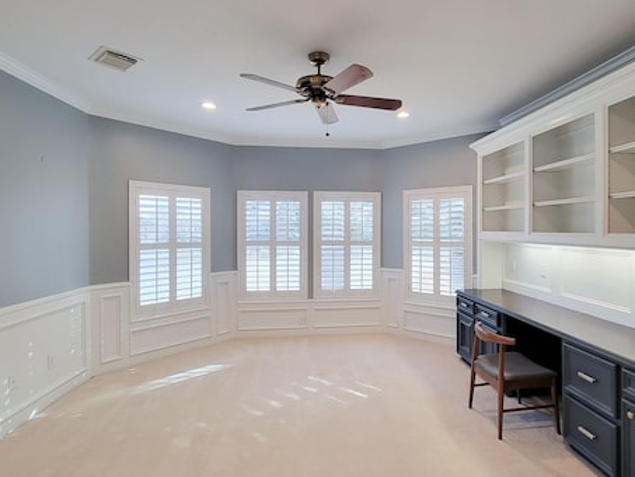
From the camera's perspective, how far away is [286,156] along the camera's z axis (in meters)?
5.63

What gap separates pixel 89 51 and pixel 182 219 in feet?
8.05

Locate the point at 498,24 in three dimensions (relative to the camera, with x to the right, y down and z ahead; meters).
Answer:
(1.16, -1.36, 2.27)

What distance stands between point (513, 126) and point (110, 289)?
15.4ft

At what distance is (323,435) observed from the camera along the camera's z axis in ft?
9.65

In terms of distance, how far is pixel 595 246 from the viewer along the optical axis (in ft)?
8.46

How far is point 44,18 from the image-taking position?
2.48 metres

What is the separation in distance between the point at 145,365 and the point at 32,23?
3589mm

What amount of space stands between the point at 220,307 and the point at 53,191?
2.50 m

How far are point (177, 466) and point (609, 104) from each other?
12.7 ft

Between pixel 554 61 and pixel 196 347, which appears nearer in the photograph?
pixel 554 61

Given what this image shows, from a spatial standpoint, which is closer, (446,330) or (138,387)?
(138,387)

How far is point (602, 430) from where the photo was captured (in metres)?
2.21

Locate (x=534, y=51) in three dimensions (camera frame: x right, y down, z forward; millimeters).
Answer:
(1606, -1378, 2602)

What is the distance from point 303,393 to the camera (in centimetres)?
370

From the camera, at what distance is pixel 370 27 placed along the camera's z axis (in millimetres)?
2366

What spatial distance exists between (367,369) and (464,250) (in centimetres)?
199

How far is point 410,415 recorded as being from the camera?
3179mm

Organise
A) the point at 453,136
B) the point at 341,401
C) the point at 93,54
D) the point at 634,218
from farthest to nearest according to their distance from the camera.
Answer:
the point at 453,136, the point at 341,401, the point at 93,54, the point at 634,218

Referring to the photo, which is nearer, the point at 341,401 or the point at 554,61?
the point at 554,61

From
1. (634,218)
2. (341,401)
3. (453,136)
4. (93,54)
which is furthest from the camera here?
(453,136)

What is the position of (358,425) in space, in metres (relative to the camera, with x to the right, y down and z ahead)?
(0.35, 1.51, 3.06)

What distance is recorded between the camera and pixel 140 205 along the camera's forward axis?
472cm
